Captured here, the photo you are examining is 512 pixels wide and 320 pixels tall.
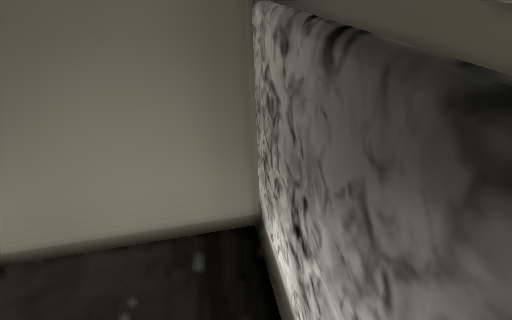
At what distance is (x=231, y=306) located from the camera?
0.418 m

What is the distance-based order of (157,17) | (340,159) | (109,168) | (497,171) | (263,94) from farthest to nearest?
(109,168)
(157,17)
(263,94)
(340,159)
(497,171)

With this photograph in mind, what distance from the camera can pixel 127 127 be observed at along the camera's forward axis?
17.09 inches

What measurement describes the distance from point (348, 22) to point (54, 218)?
51.1cm

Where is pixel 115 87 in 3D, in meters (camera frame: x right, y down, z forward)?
(-0.182, -0.094, 0.404)

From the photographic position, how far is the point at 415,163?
0.105 metres

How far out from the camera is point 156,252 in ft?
1.656

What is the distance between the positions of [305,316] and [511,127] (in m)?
0.265

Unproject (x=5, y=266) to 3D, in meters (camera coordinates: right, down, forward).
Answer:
(-0.394, 0.168, 0.491)

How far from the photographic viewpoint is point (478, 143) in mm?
80

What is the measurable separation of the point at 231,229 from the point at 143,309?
183mm

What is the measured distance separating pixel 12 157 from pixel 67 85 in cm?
13.4

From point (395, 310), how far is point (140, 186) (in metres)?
0.427

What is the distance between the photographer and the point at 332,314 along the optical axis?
0.693ft

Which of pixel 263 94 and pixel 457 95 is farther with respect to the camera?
pixel 263 94

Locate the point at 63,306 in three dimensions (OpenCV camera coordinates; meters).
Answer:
(-0.263, 0.200, 0.427)

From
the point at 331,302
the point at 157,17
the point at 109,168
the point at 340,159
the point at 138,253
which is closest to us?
the point at 340,159

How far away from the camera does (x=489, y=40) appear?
84 millimetres

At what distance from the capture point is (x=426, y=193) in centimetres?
10.2

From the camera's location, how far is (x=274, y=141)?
0.323 meters

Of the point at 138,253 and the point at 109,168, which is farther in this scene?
the point at 138,253

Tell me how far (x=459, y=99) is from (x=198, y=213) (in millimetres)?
485
